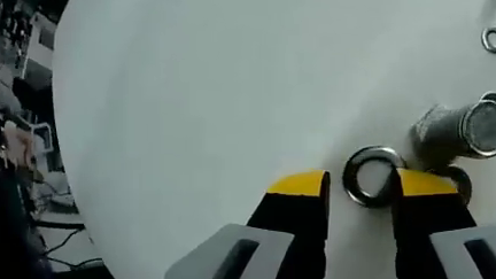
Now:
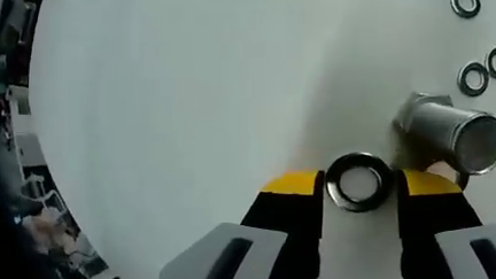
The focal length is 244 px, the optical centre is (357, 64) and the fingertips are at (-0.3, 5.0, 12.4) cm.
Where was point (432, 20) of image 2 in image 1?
[460, 50]
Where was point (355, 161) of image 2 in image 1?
[374, 155]
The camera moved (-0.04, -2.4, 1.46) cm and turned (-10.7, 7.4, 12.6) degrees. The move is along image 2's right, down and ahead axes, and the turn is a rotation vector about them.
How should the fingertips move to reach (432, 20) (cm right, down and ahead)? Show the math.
Same point in image 1: (460, 50)
Lens distortion: small
Without the rotation = (460, 50) rotated by (10.7, -7.4, -12.6) degrees = (417, -14)
Parallax in y = -14 − 20 = -34 px
Pixels from centre = -14 − 64 = -78 px
Depth = (focal length × move down − pixels from centre × move ahead) ÷ parallax = (244 × (-2.4) − (-78) × 1.46) ÷ (-34) = (-585.6 − (-113.88)) ÷ (-34) = -471.72 ÷ (-34) = 13.9 cm
Right of the camera ≈ 4.5 cm
Down from the camera ≈ -2.7 cm
Offset = (right, down, depth) − fingertips = (4.5, -2.7, 13.9) − (-0.3, 5.0, 12.4) = (4.8, -7.7, 1.5) cm
Between the fingers? no
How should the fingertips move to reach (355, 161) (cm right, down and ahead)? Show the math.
Same point in image 1: (374, 155)
Lens distortion: small
Without the rotation = (374, 155) rotated by (10.7, -7.4, -12.6) degrees = (356, 104)
Parallax in y = 104 − 161 = -57 px
Pixels from centre = 104 − 64 = 40 px
Depth = (focal length × move down − pixels from centre × move ahead) ÷ parallax = (244 × (-2.4) − 40 × 1.46) ÷ (-57) = (-585.6 − 58.4) ÷ (-57) = -644 ÷ (-57) = 11.3 cm
Right of the camera ≈ -0.1 cm
Down from the camera ≈ 4.7 cm
Offset = (right, down, depth) − fingertips = (-0.1, 4.7, 11.3) − (-0.3, 5.0, 12.4) = (0.2, -0.3, -1.1) cm
Between the fingers? yes
